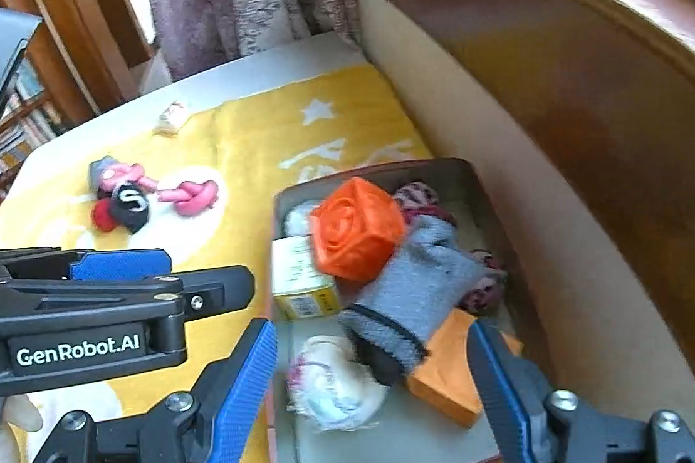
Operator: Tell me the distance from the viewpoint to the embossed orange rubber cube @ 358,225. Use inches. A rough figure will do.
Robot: 10 in
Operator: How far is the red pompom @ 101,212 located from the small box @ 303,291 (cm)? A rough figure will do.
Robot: 31 cm
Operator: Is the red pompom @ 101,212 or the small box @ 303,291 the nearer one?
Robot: the small box
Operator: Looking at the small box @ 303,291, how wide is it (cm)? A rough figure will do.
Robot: 4 cm
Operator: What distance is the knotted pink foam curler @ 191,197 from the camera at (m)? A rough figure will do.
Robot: 0.40 m
